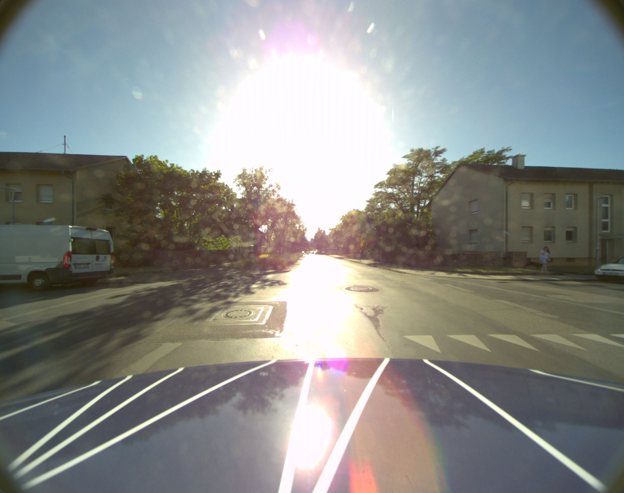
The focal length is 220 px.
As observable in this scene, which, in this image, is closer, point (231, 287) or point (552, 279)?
point (231, 287)

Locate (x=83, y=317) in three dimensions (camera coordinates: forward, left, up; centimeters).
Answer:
(538, 564, -168)

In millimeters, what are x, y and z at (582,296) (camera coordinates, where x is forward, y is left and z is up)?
(7937, -9741, -1711)

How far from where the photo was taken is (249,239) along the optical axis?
47.8m

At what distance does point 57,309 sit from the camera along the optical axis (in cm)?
611

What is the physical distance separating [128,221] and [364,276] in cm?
1993

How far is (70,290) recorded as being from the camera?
349 inches

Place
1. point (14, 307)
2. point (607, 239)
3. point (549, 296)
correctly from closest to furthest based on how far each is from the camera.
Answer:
point (14, 307)
point (549, 296)
point (607, 239)

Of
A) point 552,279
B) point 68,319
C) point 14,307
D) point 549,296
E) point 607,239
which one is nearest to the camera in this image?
point 68,319

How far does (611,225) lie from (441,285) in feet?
70.4

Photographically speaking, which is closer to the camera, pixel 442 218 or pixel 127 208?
pixel 127 208

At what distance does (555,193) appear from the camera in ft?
60.0

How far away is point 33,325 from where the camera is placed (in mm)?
4936

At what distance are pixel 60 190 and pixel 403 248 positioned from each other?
2819 centimetres

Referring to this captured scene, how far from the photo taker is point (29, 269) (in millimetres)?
7966

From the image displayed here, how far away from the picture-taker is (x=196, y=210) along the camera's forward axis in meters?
18.1

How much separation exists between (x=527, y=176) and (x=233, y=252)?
2834 centimetres

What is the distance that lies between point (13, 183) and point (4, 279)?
14.4m

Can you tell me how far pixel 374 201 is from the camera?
34.9 m

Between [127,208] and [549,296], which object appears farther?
[127,208]

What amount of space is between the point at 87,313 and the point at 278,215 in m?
14.7

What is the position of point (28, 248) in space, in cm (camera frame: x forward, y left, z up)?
(801, 1039, 3)

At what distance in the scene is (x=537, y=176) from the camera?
1894 centimetres
